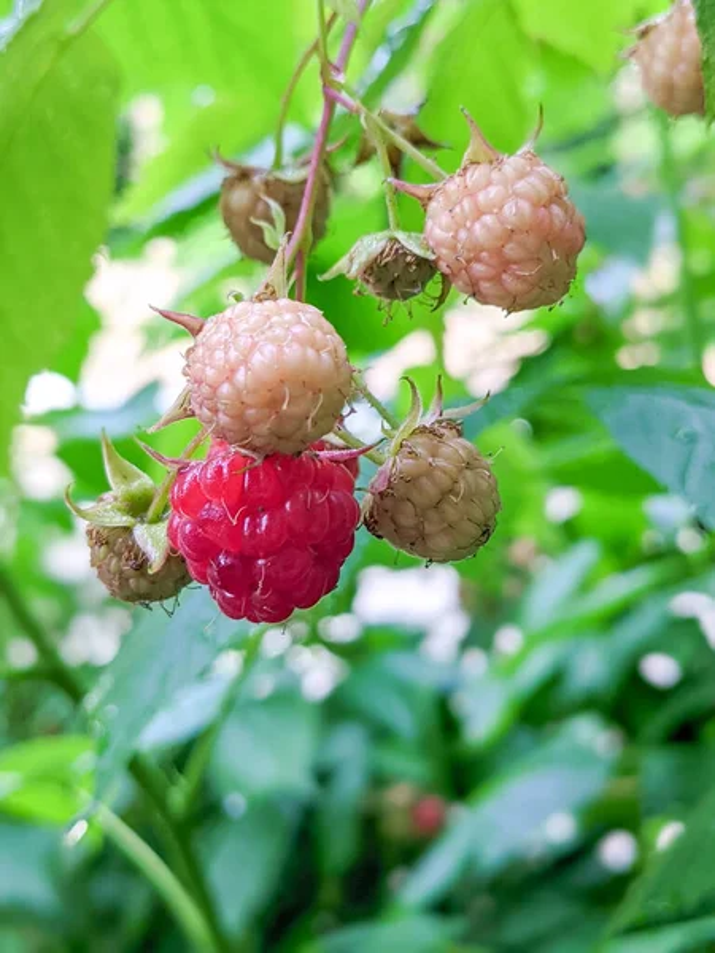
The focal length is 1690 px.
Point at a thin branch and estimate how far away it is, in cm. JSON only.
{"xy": [291, 92], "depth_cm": 19.2}
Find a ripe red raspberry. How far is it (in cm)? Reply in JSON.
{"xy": [264, 529], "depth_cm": 16.4}
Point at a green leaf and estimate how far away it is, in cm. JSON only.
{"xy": [515, 812], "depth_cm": 34.0}
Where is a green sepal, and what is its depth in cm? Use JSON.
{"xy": [126, 478], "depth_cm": 18.4}
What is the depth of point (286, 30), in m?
0.248
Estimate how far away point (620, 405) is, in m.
0.201
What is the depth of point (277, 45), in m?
0.250
